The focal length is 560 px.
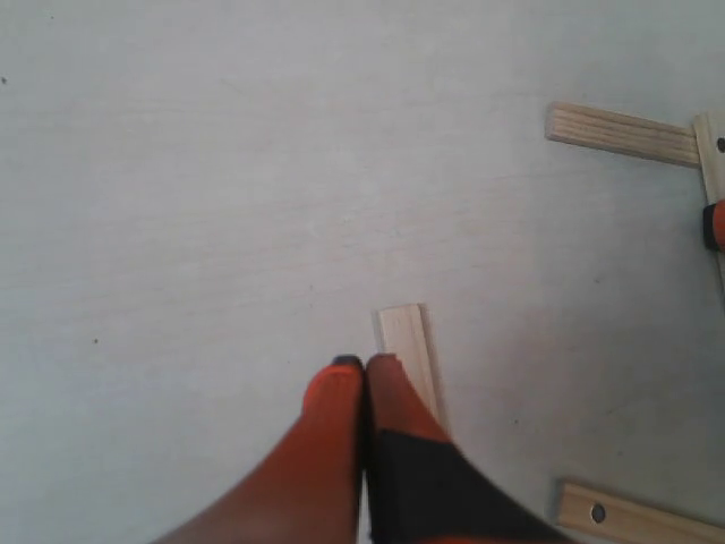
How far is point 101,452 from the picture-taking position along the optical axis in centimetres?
21.2

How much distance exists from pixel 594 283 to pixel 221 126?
0.641 feet

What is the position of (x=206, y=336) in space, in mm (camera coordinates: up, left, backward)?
(-37, 63, -230)

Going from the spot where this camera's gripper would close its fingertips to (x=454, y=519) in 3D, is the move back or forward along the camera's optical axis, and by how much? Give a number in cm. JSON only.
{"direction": "back", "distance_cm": 5.6}

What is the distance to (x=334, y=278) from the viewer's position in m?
0.248

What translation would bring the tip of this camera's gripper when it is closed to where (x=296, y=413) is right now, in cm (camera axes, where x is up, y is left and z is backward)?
(-3.7, 2.8, -11.3)

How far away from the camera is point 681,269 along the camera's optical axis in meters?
0.295

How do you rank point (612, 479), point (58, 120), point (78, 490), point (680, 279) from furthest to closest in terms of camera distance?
1. point (680, 279)
2. point (612, 479)
3. point (58, 120)
4. point (78, 490)

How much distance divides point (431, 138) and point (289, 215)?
0.081 m

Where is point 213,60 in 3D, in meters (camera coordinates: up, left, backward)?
(0.085, 0.067, -0.255)

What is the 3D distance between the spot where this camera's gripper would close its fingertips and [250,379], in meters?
0.123

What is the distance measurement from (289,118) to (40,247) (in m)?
0.116

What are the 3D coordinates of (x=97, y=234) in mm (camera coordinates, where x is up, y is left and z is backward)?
(5, 106, -228)

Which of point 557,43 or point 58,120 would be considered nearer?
point 58,120

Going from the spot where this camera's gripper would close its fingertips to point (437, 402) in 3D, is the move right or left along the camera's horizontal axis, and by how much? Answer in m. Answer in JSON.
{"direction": "right", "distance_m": 0.033}

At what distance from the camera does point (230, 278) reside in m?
0.237

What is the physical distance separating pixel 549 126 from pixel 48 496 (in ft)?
0.906

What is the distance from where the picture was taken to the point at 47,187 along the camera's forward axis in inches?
8.91

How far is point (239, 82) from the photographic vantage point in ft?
0.839

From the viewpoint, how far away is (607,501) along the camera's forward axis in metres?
0.248

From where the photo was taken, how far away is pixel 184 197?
0.239m

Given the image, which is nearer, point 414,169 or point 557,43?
point 414,169

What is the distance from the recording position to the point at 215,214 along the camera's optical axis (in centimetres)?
24.1

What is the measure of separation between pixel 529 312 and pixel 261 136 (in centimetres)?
15.1

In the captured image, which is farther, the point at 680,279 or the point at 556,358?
the point at 680,279

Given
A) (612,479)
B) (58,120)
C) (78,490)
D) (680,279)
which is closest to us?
(78,490)

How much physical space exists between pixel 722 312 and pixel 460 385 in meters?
0.153
